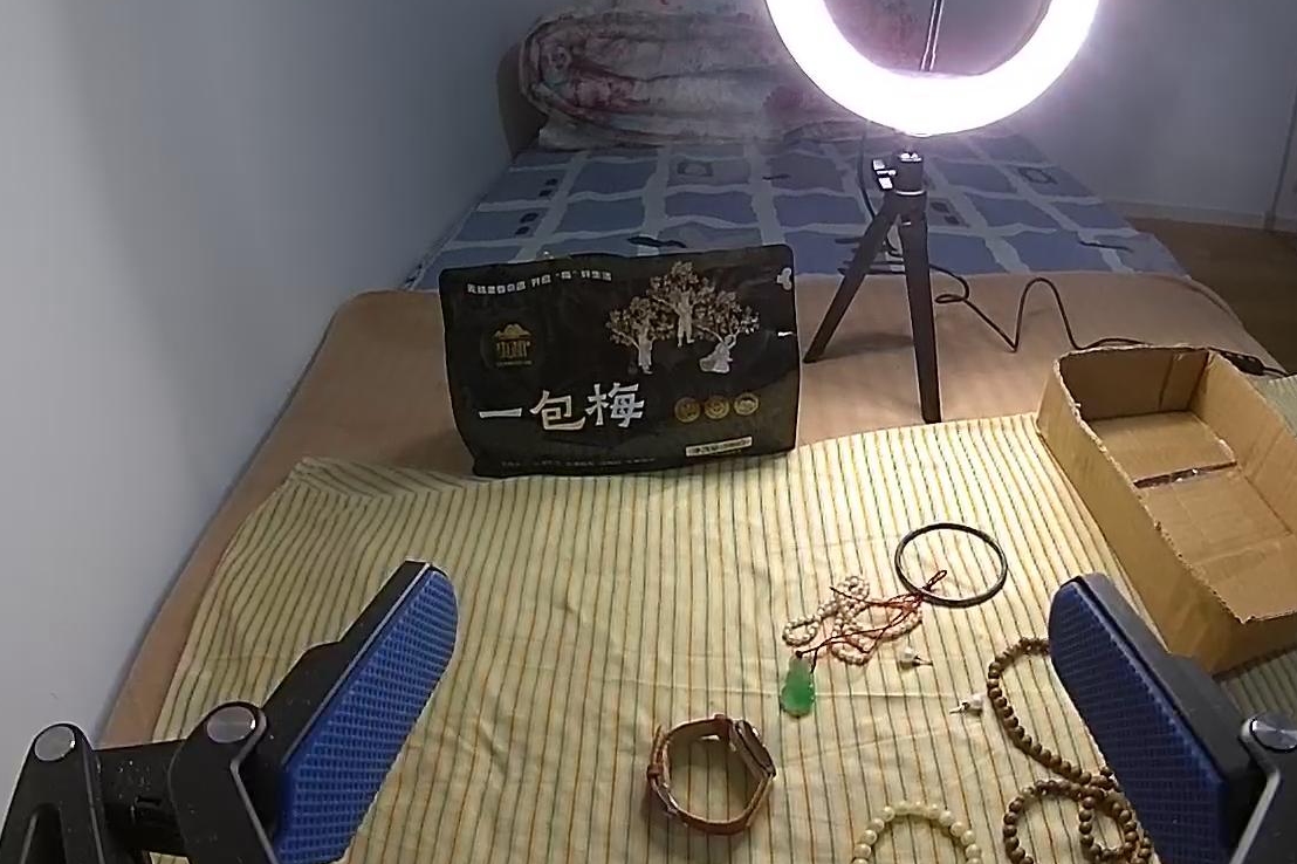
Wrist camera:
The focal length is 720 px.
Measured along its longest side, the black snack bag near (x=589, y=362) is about 23.2 cm.
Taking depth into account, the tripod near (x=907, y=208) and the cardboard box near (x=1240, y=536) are 33.9 cm apart.
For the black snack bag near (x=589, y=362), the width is 14.5 cm.
